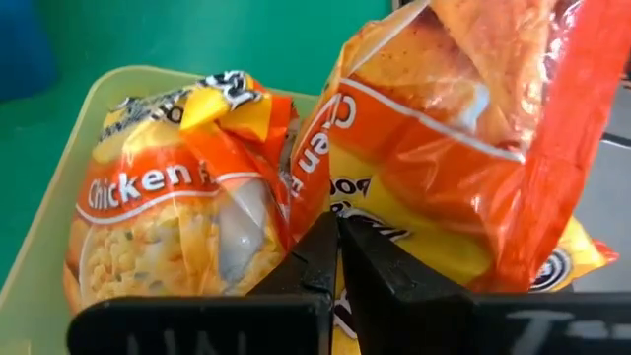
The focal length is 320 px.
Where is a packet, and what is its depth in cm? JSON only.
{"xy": [444, 151], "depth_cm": 8.6}
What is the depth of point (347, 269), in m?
0.09
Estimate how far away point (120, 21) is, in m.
0.24
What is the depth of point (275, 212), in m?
0.11
